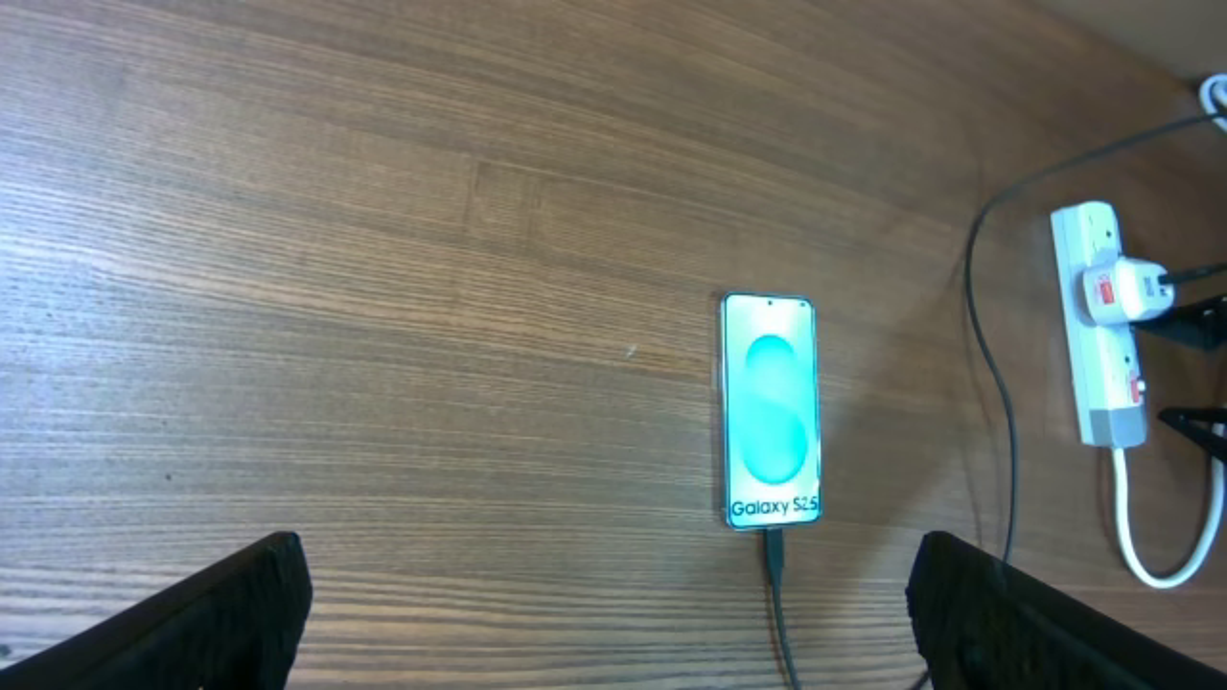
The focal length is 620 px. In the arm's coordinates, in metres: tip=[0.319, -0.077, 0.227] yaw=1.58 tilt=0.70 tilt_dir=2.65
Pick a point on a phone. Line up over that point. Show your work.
Phone: at (769, 322)
Going straight down, the gripper lands at: (434, 473)
Error right in the picture ≈ 0.203 m
Error up in the picture ≈ 0.091 m
Picture right, in the arm's axes = (cos(yaw), sin(yaw)) = (cos(1.58), sin(1.58)) = (-0.009, 1.000)
Picture up, in the arm's axes = (-sin(yaw), cos(yaw)) = (-1.000, -0.009)
Move = error right × picture right + error up × picture up = 0.203 × (-0.009, 1.000) + 0.091 × (-1.000, -0.009) = (-0.093, 0.202) m
New position = tip + move = (0.319, -0.077) + (-0.093, 0.202) = (0.226, 0.125) m
Length of the move = √((-0.093)² + 0.202²) = 0.222 m
Lined up before the move (within 0.02 m)? 0.222 ≥ 0.02, so no
